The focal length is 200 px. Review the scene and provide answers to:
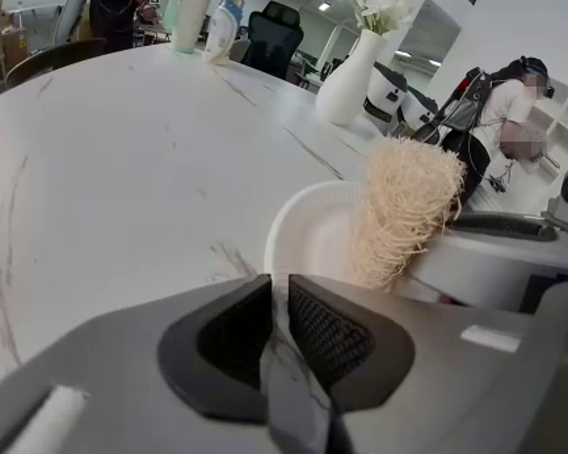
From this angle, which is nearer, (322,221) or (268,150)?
(322,221)

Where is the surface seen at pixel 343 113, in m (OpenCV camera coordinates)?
(0.130, -0.236, 0.365)

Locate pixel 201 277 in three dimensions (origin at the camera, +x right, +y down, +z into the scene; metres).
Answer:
(-0.046, 0.030, 0.110)

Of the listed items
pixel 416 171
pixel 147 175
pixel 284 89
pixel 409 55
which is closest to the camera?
pixel 416 171

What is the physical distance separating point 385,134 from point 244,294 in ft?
8.523

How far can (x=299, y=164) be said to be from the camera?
224 mm

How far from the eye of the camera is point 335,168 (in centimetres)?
25.4

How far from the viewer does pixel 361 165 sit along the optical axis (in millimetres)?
300

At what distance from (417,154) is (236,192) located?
0.130 metres

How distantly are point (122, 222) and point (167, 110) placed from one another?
15.8 cm

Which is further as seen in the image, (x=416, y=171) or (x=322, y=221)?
(x=322, y=221)

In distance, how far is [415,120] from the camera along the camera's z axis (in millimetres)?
1879

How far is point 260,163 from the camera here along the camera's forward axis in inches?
7.62

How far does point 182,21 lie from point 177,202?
0.505 m

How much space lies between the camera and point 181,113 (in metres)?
0.190

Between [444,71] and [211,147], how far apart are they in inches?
136.58

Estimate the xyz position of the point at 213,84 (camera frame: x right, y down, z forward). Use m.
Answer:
(-0.126, -0.244, 0.274)

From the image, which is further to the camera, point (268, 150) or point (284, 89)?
point (284, 89)

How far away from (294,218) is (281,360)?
0.329 feet

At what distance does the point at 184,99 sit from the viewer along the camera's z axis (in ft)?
0.691

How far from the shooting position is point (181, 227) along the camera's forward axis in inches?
4.75

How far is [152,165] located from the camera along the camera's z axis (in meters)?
0.135

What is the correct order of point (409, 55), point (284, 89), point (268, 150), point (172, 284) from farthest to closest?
point (409, 55) > point (284, 89) > point (268, 150) > point (172, 284)
